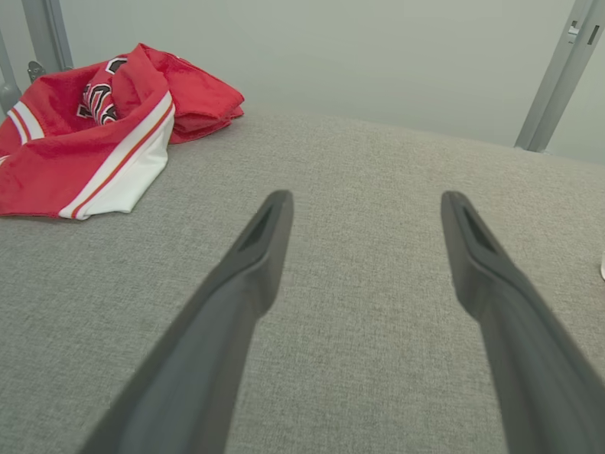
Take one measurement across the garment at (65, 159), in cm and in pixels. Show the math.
Physical span ~ 20.9 cm
Edges: (2, 214), (183, 59)
Span in pixels = sqrt((183 - 2)**2 + (214 - 59)**2) = 238 px
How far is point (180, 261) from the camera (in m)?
0.24
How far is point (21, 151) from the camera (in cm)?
27.6
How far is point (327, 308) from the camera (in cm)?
23.0
